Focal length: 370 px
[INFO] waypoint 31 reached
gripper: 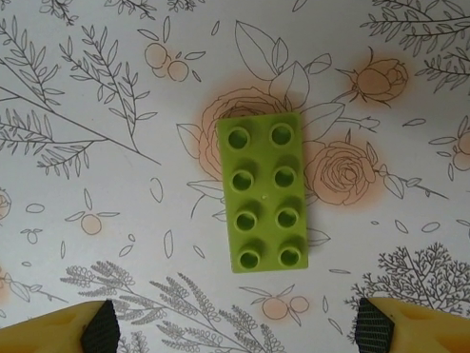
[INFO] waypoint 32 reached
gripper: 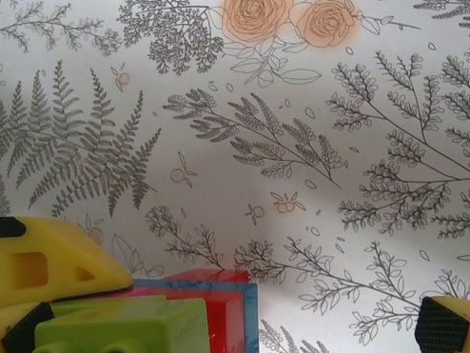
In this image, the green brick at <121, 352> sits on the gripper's left.
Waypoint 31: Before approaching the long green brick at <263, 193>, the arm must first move 1.1 cm to the right and 0.4 cm up.
